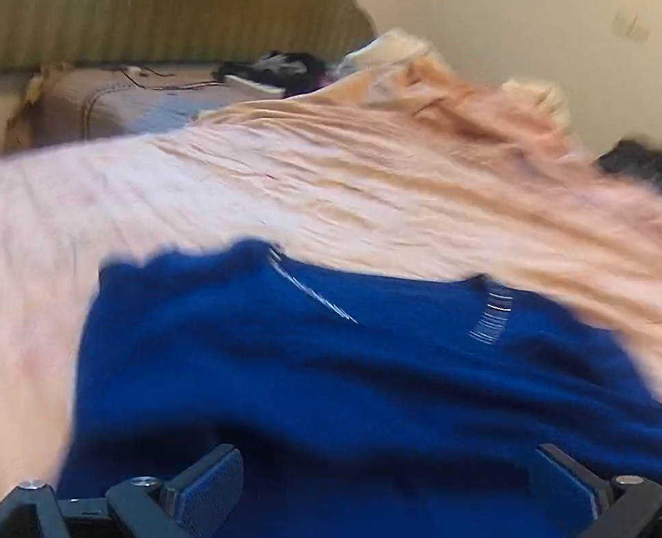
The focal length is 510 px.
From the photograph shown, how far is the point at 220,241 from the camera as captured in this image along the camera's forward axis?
405mm

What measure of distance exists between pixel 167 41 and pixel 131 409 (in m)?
1.54

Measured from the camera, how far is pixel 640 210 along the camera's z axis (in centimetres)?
78.3

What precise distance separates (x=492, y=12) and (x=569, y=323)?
2250 millimetres

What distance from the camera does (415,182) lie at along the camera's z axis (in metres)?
0.67

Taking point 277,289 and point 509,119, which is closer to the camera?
point 277,289

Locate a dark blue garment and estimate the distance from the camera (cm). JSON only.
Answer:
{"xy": [367, 367], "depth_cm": 27.3}

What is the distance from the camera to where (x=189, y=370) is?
232 mm

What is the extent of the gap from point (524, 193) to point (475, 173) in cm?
9.0

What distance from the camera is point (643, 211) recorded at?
0.78 m

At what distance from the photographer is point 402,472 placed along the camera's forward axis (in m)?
0.22

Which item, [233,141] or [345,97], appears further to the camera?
[345,97]

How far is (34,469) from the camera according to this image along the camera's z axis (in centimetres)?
18.0

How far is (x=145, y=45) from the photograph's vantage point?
1394mm

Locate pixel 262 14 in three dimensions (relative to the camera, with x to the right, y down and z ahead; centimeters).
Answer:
(-26.9, -94.2, 171.5)

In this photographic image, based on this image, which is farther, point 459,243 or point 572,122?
point 572,122

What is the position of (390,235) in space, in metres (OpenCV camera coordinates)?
(0.057, -0.033, 0.495)

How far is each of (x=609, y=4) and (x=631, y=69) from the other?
329mm
